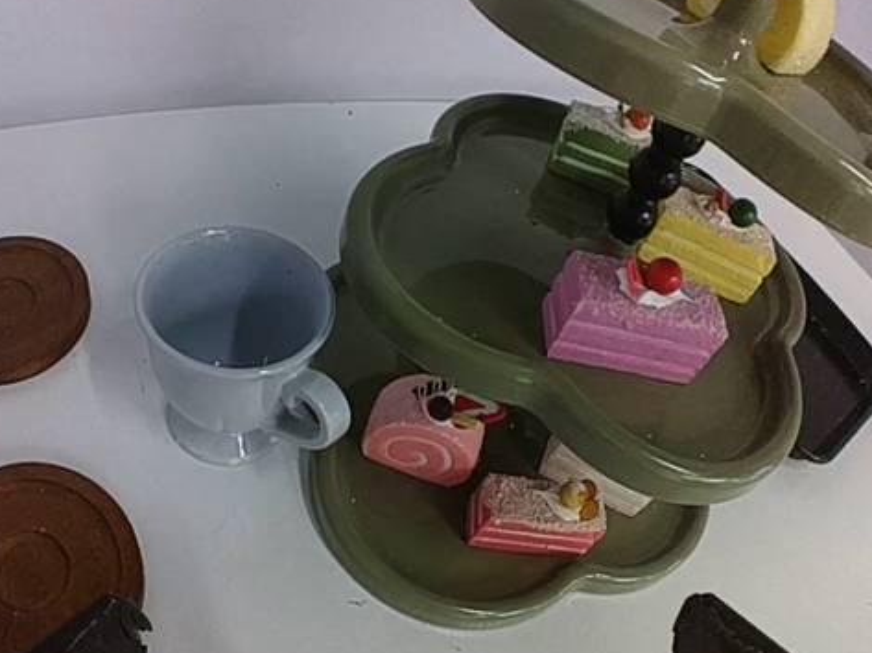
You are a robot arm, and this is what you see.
Q1. In the camera image, the pale blue cup @ (x=235, y=336) is present on which side of the pink roll @ (x=424, y=432): right or left?
A1. left

Q2. To centre the pale blue cup @ (x=235, y=336) in the photo, should the pale blue cup @ (x=235, y=336) be slid right or left, as seen from the camera?
A2. right

